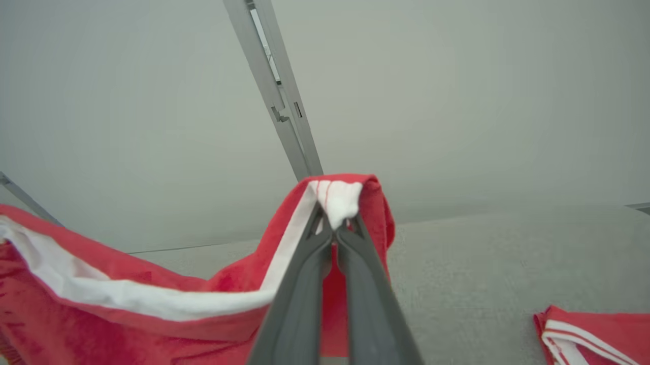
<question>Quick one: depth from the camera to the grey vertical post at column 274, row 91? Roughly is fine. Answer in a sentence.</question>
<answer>Seen from the camera, the grey vertical post at column 274, row 91 lies at a depth of 54 cm.</answer>
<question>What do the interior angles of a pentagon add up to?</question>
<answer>540 degrees</answer>
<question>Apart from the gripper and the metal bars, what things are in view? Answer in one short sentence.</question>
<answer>There are two pieces of red cloth with white stripes.</answer>
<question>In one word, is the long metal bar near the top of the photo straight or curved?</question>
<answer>Straight</answer>
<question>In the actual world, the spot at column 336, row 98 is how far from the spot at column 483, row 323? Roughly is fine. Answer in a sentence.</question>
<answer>The segment joining the spot at column 336, row 98 and the spot at column 483, row 323 has a length of 45 cm.</answer>
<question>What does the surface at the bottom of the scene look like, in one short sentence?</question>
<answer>It is a flat grey surface with a slightly speckled look.</answer>
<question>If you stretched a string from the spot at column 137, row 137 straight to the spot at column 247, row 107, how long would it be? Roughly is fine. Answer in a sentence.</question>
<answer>The spot at column 247, row 107 lies at a distance from the spot at column 137, row 137 of about 33 cm.</answer>
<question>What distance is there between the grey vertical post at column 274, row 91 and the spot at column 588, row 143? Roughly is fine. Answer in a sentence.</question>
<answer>The distance of the grey vertical post at column 274, row 91 from the spot at column 588, row 143 is about 69 cm.</answer>
